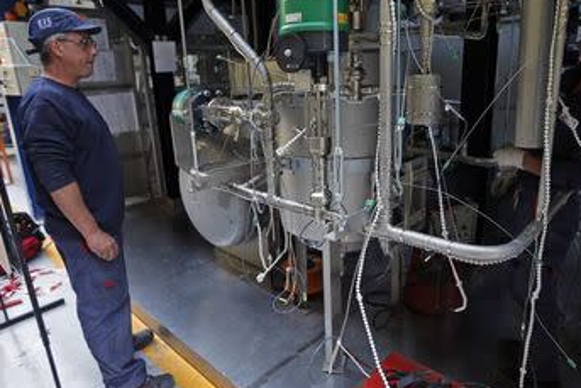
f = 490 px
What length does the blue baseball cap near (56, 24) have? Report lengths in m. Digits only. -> 0.29
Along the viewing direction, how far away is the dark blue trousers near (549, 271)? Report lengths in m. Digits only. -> 2.09
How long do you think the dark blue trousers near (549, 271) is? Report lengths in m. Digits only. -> 0.87
